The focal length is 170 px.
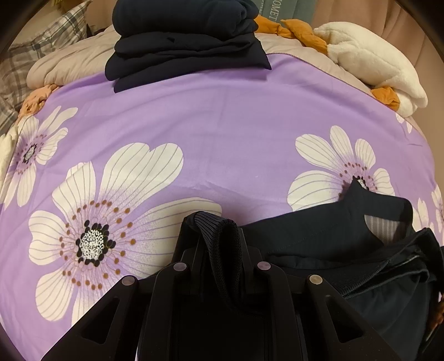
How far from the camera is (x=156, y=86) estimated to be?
23.0 cm

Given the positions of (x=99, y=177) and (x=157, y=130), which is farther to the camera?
(x=157, y=130)

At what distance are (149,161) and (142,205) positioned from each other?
0.052 metres

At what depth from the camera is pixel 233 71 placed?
24.7 centimetres

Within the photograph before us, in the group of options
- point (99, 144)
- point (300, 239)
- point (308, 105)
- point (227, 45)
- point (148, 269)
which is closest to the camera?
point (148, 269)

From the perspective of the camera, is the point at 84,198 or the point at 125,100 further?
the point at 125,100

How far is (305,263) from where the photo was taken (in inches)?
5.36

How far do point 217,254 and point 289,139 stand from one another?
182mm

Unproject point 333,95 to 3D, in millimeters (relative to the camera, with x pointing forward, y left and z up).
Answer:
(258, -233, 198)

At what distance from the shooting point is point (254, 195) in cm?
16.5

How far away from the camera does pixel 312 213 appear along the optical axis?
0.155 m

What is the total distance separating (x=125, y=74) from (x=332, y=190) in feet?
1.246

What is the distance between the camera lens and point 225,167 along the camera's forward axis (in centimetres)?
17.6

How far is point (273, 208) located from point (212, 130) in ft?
0.379

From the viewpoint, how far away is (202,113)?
21.1 centimetres

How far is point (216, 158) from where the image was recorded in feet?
0.590

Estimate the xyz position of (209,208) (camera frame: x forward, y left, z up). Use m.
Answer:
(0.154, 0.010, -0.016)
